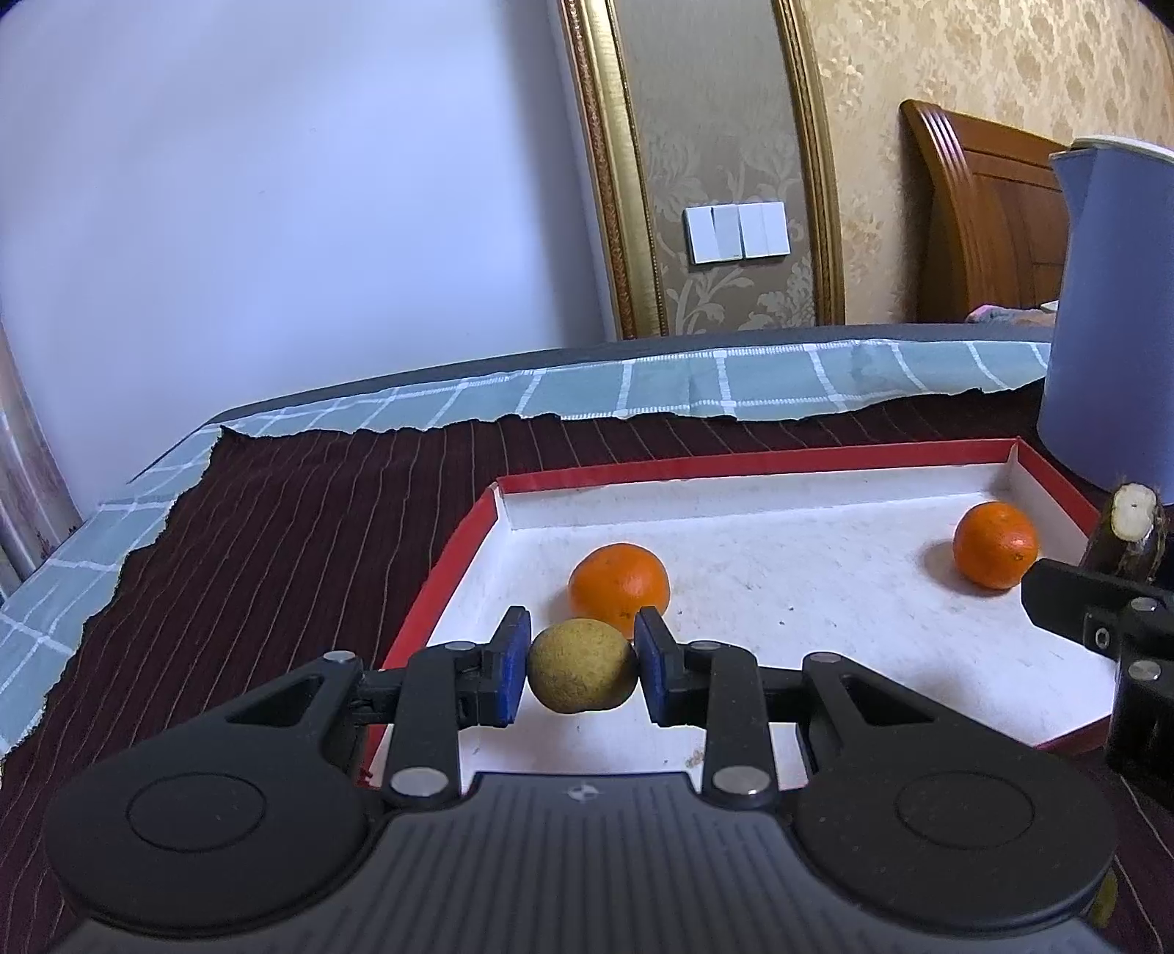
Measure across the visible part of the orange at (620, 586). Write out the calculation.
Actual size ~ 4.1 cm
Edges: (576, 567), (666, 607)
Apparent size = sqrt((666 - 576)**2 + (607 - 567)**2) = 98 px
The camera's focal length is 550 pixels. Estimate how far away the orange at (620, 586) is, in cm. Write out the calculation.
Depth = focal length * actual size / apparent size = 550 * 4.1 / 98 = 23.0 cm
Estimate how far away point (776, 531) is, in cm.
27.4
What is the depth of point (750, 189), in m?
0.748
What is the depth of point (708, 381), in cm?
47.9
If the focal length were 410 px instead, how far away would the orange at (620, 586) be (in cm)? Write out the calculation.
Depth = focal length * actual size / apparent size = 410 * 4.1 / 98 = 17.2 cm
